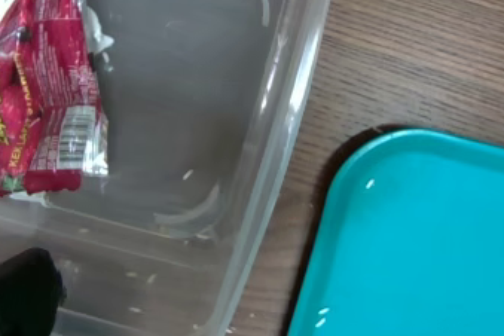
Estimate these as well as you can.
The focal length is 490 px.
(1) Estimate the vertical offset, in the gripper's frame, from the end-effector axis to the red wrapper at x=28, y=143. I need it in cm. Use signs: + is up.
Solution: -4.5
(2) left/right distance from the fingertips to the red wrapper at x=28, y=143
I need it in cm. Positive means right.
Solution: -12.4
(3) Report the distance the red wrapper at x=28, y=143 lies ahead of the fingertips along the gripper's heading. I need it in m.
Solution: 0.127
